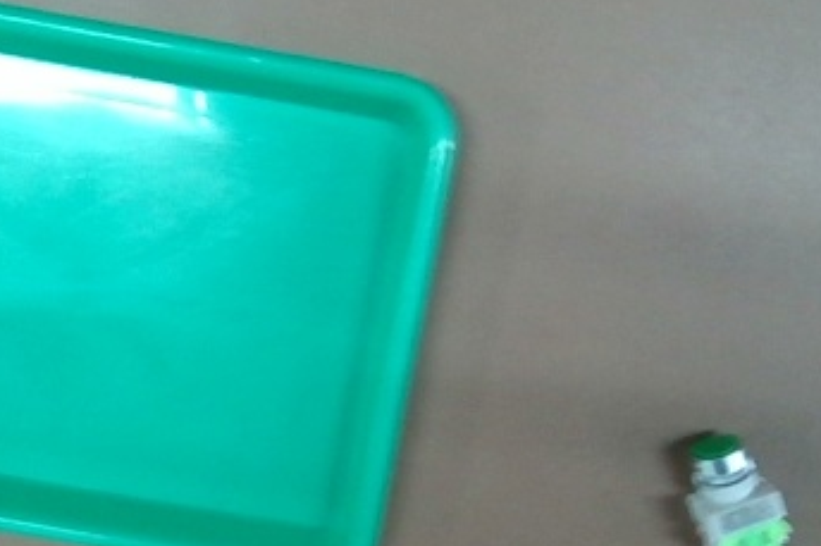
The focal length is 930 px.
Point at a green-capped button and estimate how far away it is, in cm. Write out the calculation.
Location: (733, 511)
Edge pixels: (689, 515), (772, 485)
Size in pixels = √((772 − 689)² + (515 − 485)²) = 88 px
Real size ≈ 4.3 cm
Distance = focal length × real size / size in pixels = 930 × 4.3 / 88 = 45.4 cm
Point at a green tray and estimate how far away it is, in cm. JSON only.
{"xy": [46, 525], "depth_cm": 46.5}
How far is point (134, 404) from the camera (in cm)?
47.3
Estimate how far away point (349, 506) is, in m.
0.473
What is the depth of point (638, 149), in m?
0.447
